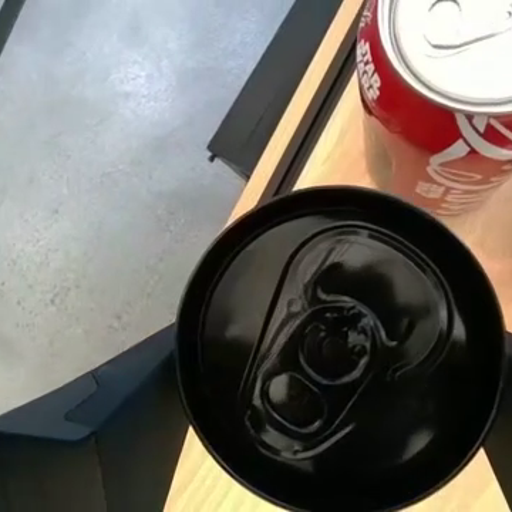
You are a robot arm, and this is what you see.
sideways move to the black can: 4 millimetres to the right.
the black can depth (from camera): 89 millimetres.
